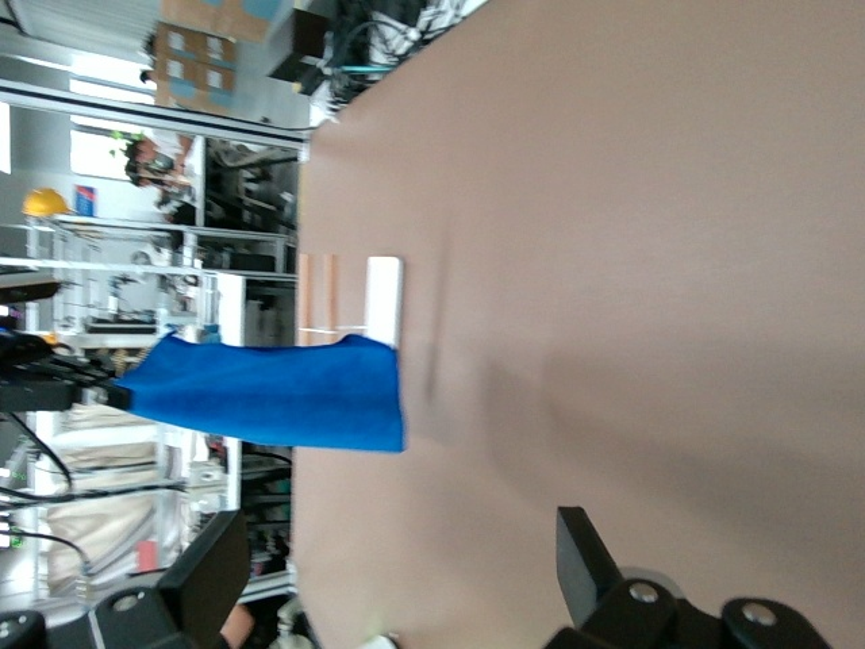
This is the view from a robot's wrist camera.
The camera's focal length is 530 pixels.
[INFO] the cloth at (x=329, y=395) forward distance from tips along the tool axis: 409 millimeters
[INFO] L/R of the cloth at (x=329, y=395) w.r.t. gripper: left
